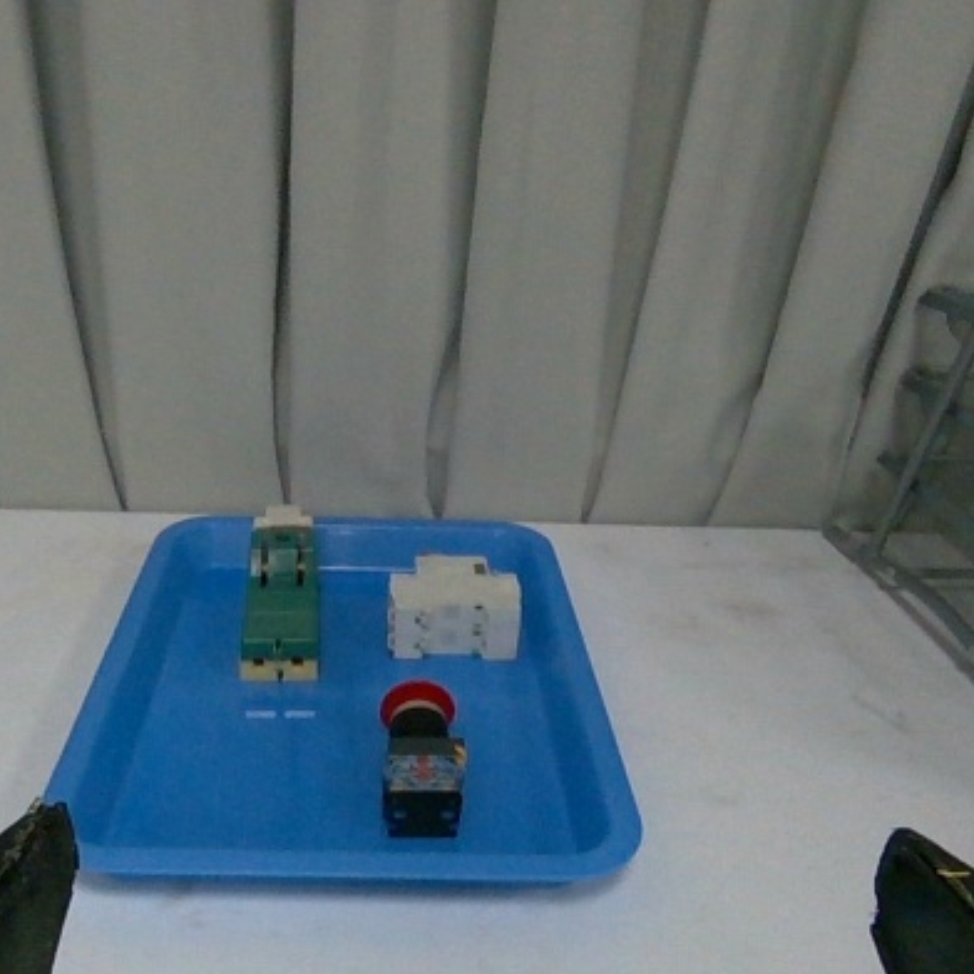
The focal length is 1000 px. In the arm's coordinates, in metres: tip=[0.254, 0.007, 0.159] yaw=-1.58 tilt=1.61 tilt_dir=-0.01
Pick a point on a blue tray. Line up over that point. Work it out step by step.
Blue tray: at (197, 771)
Spot straight below the gripper: below the picture
Offset right in the picture ≈ -0.090 m
Offset up in the picture ≈ 0.322 m
Picture right, in the arm's axes = (cos(yaw), sin(yaw)) = (cos(-1.58), sin(-1.58)) = (-0.009, -1.000)
Picture up, in the arm's axes = (-sin(yaw), cos(yaw)) = (1.000, -0.009)
Move = offset right × picture right + offset up × picture up = -0.090 × (-0.009, -1.000) + 0.322 × (1.000, -0.009) = (0.323, 0.087) m
Target = tip + move = (0.254, 0.007) + (0.323, 0.087) = (0.577, 0.094) m
Distance to move = √(0.323² + 0.087²) = 0.335 m
Lined up to begin with (within 0.02 m)? 0.335 ≥ 0.02, so no
